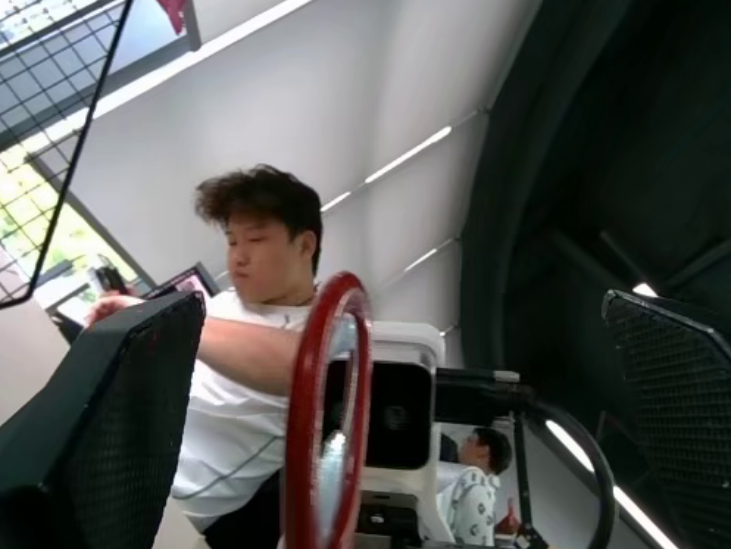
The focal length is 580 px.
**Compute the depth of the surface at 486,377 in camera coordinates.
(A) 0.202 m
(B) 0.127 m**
A

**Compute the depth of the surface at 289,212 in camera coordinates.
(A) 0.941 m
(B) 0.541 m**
A

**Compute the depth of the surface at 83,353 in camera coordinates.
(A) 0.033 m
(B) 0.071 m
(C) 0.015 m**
B

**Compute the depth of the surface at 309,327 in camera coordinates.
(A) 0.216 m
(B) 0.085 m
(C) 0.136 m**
B

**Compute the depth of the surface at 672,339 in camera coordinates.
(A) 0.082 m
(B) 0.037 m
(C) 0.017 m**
A

